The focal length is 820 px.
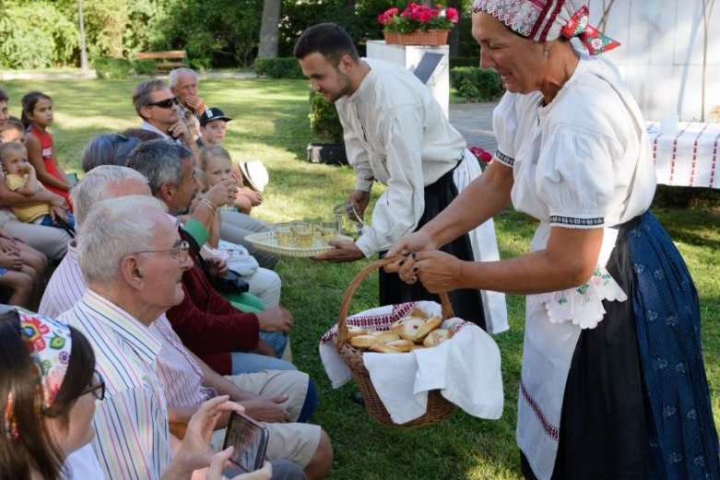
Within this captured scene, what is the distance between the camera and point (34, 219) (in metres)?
6.39

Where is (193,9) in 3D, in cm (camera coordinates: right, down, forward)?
(-616, -851, 3041)

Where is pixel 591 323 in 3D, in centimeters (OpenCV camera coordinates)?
(68, 25, 244)

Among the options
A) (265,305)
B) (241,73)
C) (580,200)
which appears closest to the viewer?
(580,200)

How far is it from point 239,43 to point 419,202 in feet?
96.0

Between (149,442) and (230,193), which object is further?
(230,193)

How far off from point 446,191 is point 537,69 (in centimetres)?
195

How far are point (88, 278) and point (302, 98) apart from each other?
1795 cm

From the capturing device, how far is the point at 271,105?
18.3 meters

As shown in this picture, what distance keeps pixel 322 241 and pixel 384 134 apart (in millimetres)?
602

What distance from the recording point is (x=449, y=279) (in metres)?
2.62

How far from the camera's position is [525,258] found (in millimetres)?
2385

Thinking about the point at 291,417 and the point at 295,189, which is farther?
the point at 295,189

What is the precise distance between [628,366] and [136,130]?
355 centimetres

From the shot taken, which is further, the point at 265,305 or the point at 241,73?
the point at 241,73

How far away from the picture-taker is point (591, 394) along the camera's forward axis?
8.20 feet

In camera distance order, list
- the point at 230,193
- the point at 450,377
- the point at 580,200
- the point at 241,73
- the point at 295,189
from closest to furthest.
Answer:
the point at 580,200
the point at 450,377
the point at 230,193
the point at 295,189
the point at 241,73

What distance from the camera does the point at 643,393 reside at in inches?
98.5

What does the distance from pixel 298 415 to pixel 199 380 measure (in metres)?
0.75

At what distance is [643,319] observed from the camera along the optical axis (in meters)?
2.45

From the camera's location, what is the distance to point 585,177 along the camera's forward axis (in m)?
2.20

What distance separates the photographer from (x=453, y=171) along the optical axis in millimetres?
4276

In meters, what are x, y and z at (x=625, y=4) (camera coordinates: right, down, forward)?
(3.23, -2.87, 10.00)
